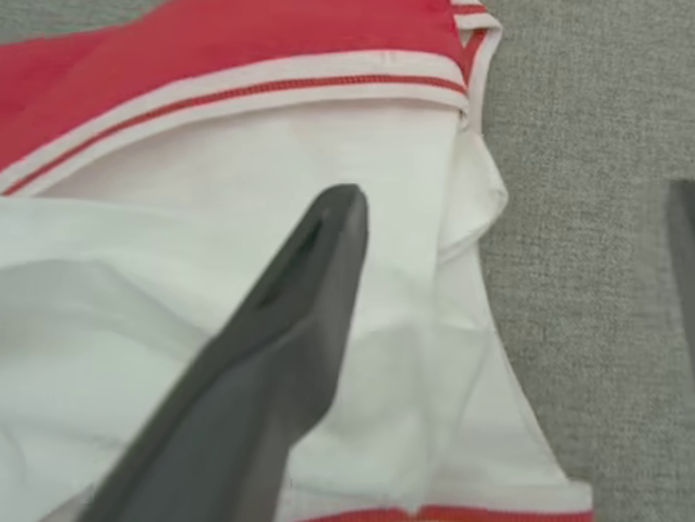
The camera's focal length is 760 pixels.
So is the point at (649, 107) further from the camera than 10 cm, would you say? Yes or no? Answer: yes
From the camera, how far is the point at (403, 447)? Answer: It's 14.7 cm away.
The point at (489, 208) from the point at (451, 54), distance? Answer: It's about 3.8 cm.
Camera distance of the point at (451, 54)? Answer: Around 17.3 cm.
the depth at the point at (554, 428)? Answer: I'd say 17.4 cm.
